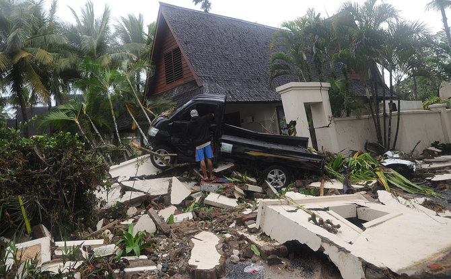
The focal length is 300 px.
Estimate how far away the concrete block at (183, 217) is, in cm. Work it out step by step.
Edge pixels: (173, 219), (193, 215)
Physical span ≈ 36.7 cm
Span in the image = √((193 − 173)² + (219 − 215)²) = 20 px
Distance = focal length × physical span ÷ span in the image = 300 × 36.7 ÷ 20 = 550.5 cm
